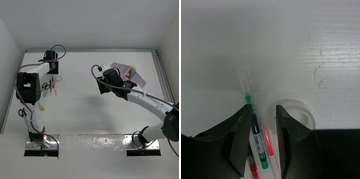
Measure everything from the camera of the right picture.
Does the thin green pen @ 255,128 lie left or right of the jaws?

left

